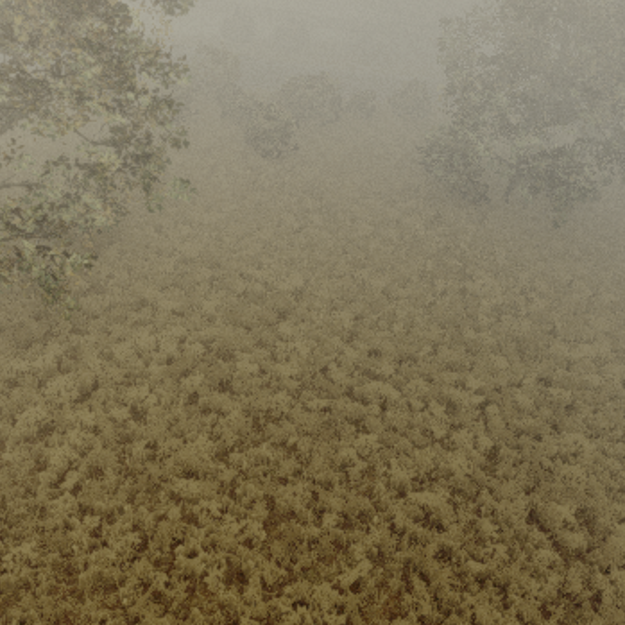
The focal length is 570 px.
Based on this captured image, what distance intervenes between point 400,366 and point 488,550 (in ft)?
20.5

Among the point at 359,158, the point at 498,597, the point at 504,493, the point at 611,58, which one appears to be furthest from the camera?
the point at 359,158

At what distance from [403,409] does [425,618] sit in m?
5.26

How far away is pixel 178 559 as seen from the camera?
38.1 feet

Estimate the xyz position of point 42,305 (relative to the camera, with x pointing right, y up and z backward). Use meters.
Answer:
(-7.58, 0.33, -16.76)

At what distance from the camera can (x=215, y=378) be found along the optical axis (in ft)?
50.5

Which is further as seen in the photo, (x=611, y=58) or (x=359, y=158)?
(x=359, y=158)

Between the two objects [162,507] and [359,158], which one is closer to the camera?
[162,507]

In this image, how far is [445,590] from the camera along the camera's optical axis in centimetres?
1176

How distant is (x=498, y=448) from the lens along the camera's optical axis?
1553 cm

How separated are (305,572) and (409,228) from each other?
53.5 ft

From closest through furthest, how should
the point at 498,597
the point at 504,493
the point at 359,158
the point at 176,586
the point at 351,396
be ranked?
the point at 176,586 < the point at 498,597 < the point at 504,493 < the point at 351,396 < the point at 359,158

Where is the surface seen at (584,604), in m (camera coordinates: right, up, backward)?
(5.62, -5.88, -12.33)

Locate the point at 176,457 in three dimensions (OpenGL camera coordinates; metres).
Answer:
(-2.92, -3.05, -13.22)

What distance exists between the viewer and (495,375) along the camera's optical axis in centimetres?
1787

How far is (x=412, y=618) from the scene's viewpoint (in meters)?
11.4

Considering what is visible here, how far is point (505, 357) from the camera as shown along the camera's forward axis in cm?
1910

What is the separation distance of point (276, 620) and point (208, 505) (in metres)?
2.81

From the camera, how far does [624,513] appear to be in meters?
14.2

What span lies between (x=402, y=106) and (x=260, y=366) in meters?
31.9

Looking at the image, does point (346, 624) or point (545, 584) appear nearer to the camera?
point (346, 624)

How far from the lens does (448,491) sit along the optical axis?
1398 centimetres
